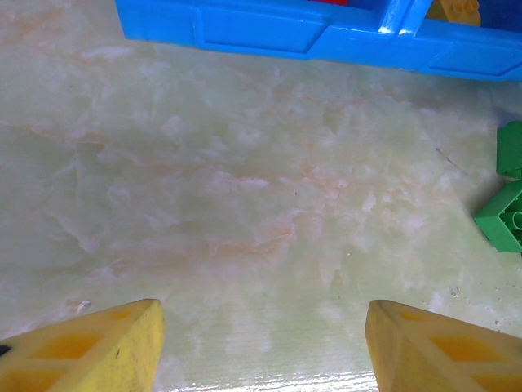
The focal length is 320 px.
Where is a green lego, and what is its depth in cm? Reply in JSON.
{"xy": [510, 134], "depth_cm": 25.1}
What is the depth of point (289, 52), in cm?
20.0
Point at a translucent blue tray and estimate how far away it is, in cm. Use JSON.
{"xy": [383, 33], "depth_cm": 18.2}
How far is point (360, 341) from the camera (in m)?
0.207
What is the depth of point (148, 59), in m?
0.207
